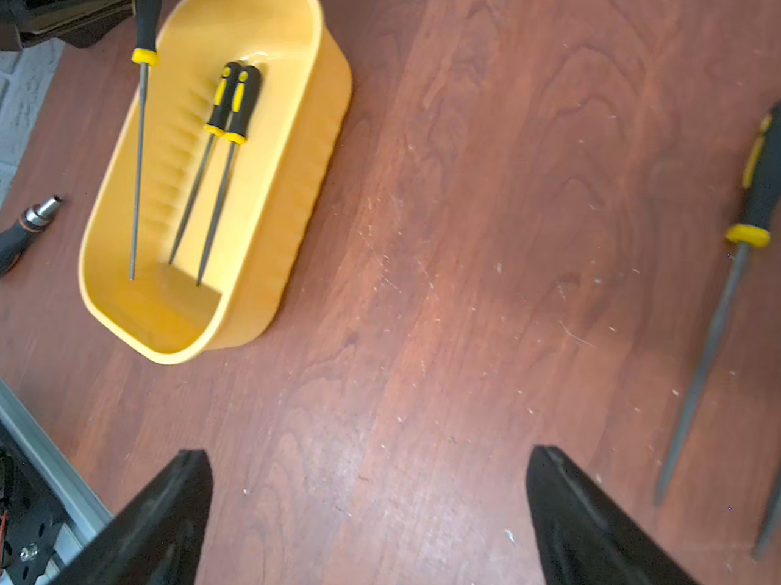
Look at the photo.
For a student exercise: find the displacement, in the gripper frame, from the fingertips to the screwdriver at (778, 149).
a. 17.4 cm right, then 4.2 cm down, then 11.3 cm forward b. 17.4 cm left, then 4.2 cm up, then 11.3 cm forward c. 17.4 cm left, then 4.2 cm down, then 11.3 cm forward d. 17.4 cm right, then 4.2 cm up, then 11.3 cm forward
d. 17.4 cm right, then 4.2 cm up, then 11.3 cm forward

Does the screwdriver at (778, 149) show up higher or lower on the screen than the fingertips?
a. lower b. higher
b. higher

